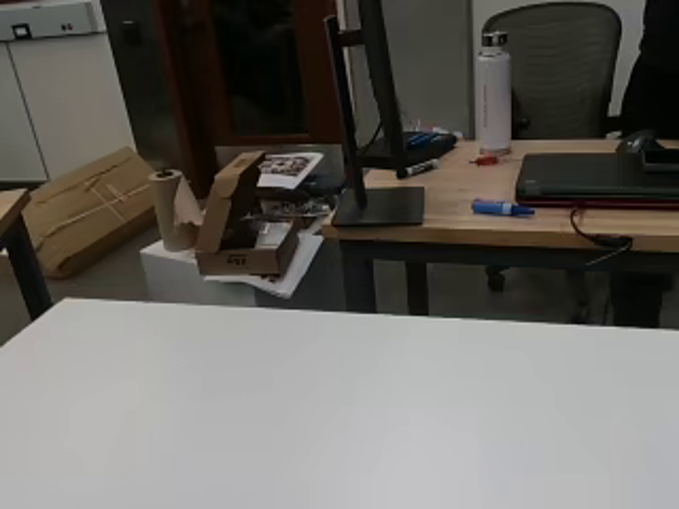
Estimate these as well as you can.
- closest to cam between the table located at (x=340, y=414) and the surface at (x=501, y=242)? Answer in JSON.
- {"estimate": "table located at (x=340, y=414)"}
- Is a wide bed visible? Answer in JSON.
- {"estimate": false}
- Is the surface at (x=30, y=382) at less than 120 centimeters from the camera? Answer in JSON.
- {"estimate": true}
